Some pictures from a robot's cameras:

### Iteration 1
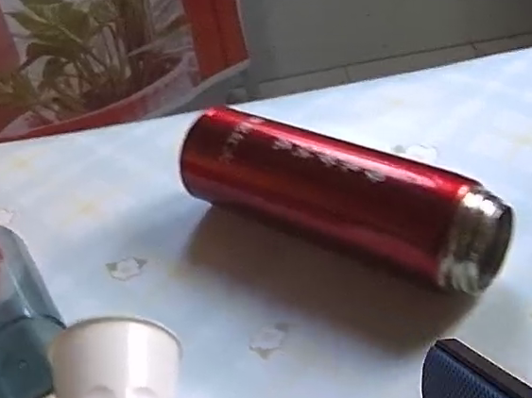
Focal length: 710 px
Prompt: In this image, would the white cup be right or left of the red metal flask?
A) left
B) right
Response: A

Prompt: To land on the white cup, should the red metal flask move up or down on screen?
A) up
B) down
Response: B

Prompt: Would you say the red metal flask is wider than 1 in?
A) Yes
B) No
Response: A


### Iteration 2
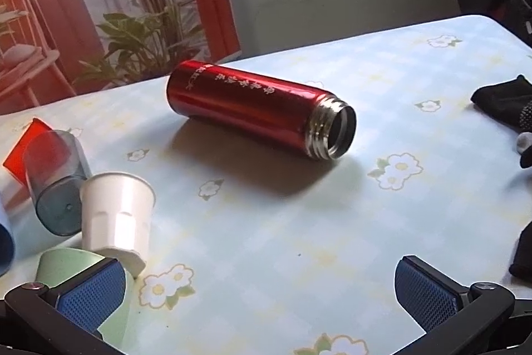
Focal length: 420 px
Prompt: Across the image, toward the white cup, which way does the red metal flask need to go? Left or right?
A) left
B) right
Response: A

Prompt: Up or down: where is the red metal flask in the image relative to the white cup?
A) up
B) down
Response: A

